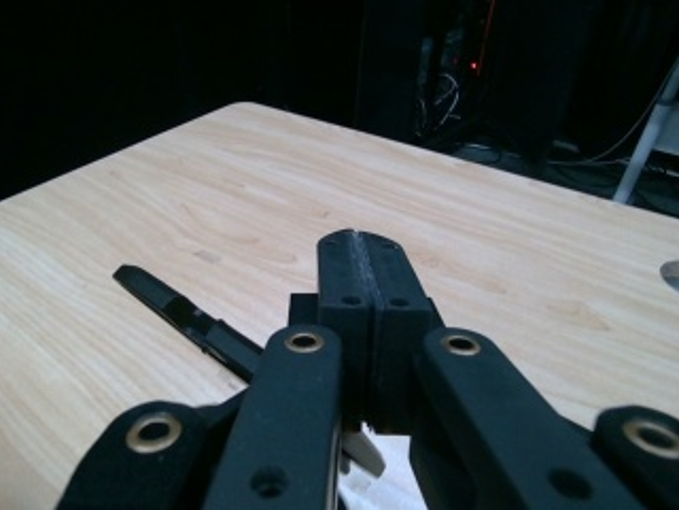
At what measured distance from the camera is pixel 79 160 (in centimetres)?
89.6

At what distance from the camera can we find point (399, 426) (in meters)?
0.082

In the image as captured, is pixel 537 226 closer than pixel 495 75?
Yes

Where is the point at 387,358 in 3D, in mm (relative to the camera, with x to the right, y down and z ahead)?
(8, 18, 80)

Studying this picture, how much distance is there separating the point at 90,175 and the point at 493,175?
1.385ft

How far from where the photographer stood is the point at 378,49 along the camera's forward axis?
57.02 inches

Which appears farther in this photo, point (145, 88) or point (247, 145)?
point (145, 88)

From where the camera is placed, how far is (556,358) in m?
0.294

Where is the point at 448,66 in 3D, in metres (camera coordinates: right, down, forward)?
(0.438, -0.756, 1.872)

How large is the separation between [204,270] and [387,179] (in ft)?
0.696

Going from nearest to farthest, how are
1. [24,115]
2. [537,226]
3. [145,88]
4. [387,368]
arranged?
[387,368] < [537,226] < [24,115] < [145,88]

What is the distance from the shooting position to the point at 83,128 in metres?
0.887

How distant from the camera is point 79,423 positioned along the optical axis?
25.0cm

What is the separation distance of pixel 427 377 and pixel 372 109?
157.8cm

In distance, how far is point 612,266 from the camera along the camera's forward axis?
36.7cm

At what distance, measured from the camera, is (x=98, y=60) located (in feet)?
2.888

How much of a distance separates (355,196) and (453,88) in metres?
1.647

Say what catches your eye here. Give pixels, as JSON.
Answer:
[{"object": "strip", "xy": [177, 309]}]
